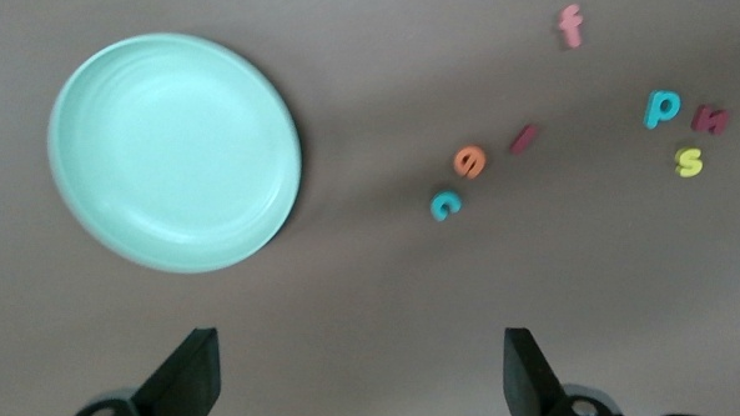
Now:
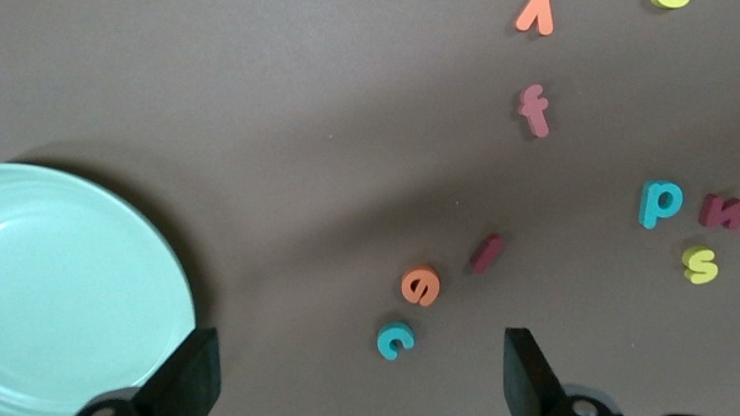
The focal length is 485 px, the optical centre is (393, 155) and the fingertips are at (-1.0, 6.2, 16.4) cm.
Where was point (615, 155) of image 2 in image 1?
[630, 67]
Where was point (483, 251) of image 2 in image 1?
[520, 137]
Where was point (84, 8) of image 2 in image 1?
out of view
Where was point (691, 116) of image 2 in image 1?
[693, 40]
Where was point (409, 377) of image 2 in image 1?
[454, 238]
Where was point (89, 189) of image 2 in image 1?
[225, 60]
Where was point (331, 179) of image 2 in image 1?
[408, 68]
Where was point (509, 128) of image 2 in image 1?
[550, 39]
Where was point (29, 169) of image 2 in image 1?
[184, 42]
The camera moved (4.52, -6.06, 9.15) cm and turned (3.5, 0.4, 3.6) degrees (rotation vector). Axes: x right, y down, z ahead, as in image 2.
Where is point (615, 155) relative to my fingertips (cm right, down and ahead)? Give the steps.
Match in image 1: (630, 67)
Lens distortion: small
Corrected for the turn = (630, 67) rotated by (-3.5, -0.4, -3.6) degrees = (618, 83)
Parallax in y = 83 - 155 = -72 px
Pixels from centre = 83 - 155 = -72 px
Depth = (focal length * move down - pixels from centre * move ahead) / parallax = (485 * (-6.06) - (-72) * 9.15) / (-72) = (-2939.1 - (-658.8)) / (-72) = -2280.3 / (-72) = 31.7 cm
Right of the camera ~ 14.7 cm
Down from the camera ~ 0.0 cm
From the fingertips = (right, down, depth) - fingertips = (14.7, 0.0, 31.7) - (-1.0, 6.2, 16.4) = (15.7, -6.2, 15.3) cm
Would closing now pinch that exact spot? no
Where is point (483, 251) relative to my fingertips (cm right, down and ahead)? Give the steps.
Match in image 1: (520, 137)
Lens distortion: small
Corrected for the turn = (520, 137) rotated by (-3.5, -0.4, -3.6) degrees = (516, 159)
Parallax in y = 159 - 251 = -92 px
Pixels from centre = 159 - 155 = 4 px
Depth = (focal length * move down - pixels from centre * move ahead) / parallax = (485 * (-6.06) - 4 * 9.15) / (-92) = (-2939.1 - 36.6) / (-92) = -2975.7 / (-92) = 32.3 cm
Right of the camera = (x - centre x) * depth / focal length = (483 - 393) * 32.3 / 485 = 6.0 cm
Down from the camera = (y - centre y) * depth / focal length = (251 - 155) * 32.3 / 485 = 6.4 cm
From the fingertips = (right, down, depth) - fingertips = (6.0, 6.4, 32.3) - (-1.0, 6.2, 16.4) = (7.0, 0.2, 15.9) cm
Would closing now pinch that exact spot? no
